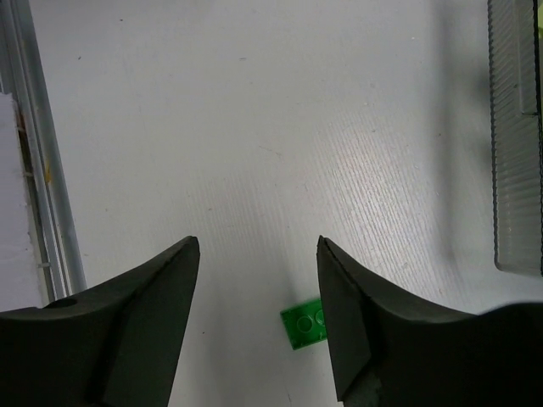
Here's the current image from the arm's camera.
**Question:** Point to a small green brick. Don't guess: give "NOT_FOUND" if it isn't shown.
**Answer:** (x=305, y=326)

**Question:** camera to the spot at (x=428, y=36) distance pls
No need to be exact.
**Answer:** 29 centimeters

